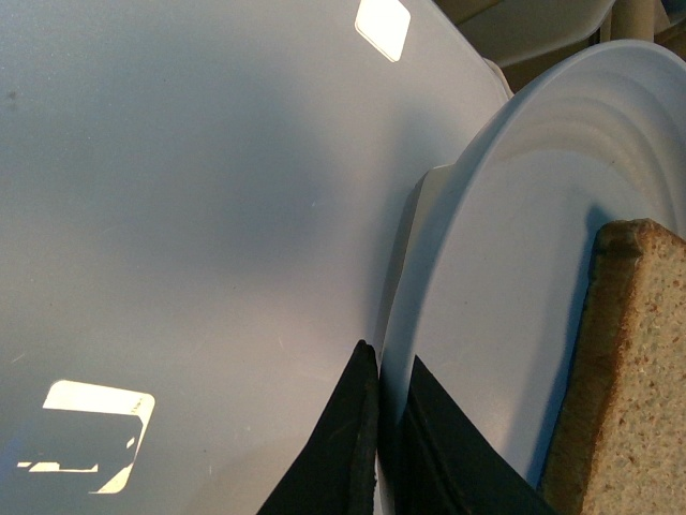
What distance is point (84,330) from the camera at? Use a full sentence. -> From the viewpoint of this photo, point (84,330) is 28.3 cm away.
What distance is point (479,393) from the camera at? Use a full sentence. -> From the viewpoint of this photo, point (479,393) is 12.7 cm away.
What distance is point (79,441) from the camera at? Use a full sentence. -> From the viewpoint of this photo, point (79,441) is 27.7 cm away.
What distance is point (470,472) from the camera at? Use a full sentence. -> From the viewpoint of this photo, point (470,472) is 6.4 cm away.
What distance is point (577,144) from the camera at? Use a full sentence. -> From the viewpoint of this photo, point (577,144) is 14.6 cm away.
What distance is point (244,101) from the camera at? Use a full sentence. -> From the viewpoint of this photo, point (244,101) is 36.8 cm away.
